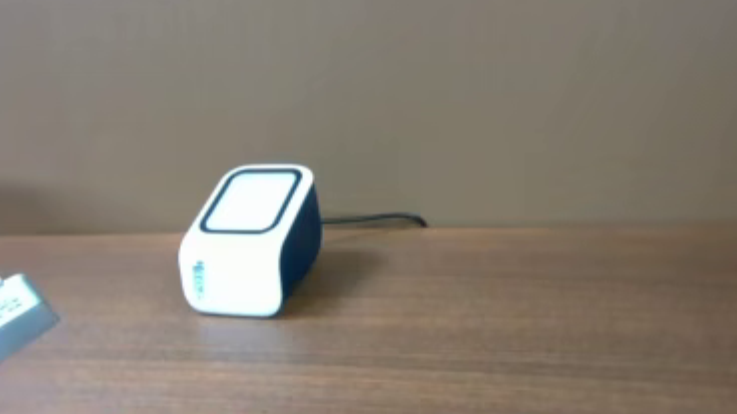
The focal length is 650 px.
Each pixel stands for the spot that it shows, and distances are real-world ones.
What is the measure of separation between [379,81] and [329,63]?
4.9 cm

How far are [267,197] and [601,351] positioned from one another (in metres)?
0.294

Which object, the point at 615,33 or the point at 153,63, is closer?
the point at 615,33

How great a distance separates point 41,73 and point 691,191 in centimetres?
64.4

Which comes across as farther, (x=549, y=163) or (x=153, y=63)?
(x=153, y=63)

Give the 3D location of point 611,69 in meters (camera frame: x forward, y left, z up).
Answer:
(0.551, -0.209, 0.118)

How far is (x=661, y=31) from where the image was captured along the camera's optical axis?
0.530 m

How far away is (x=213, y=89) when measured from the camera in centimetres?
64.8

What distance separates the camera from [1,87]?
0.704m

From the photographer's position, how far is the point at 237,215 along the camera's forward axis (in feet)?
1.783

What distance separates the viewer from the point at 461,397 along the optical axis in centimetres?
39.7

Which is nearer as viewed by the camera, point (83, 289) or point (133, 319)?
point (133, 319)

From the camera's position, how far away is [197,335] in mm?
511

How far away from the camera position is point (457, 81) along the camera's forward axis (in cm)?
58.8

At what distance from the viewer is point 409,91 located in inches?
23.75

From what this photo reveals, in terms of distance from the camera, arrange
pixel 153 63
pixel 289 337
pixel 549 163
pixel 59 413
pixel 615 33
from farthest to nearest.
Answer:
pixel 153 63, pixel 549 163, pixel 615 33, pixel 289 337, pixel 59 413

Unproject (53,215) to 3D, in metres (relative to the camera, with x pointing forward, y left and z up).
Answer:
(0.760, 0.354, -0.010)

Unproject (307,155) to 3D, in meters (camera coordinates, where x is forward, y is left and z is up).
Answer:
(0.654, 0.059, 0.050)

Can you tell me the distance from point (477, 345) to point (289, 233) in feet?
0.570

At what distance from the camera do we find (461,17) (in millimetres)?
565

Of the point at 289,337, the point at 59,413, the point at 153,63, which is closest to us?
the point at 59,413

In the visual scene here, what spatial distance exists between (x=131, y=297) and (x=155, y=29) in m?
0.252

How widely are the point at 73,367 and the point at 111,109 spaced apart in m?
0.294
